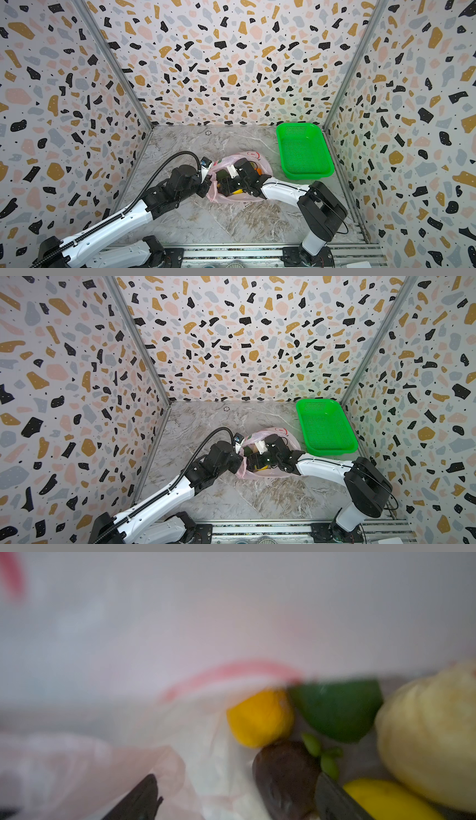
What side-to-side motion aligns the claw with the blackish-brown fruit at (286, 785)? About 3.7 cm to the right, I think.
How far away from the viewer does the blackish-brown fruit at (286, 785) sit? The camera is 13.3 cm from the blackish-brown fruit at (286, 785).
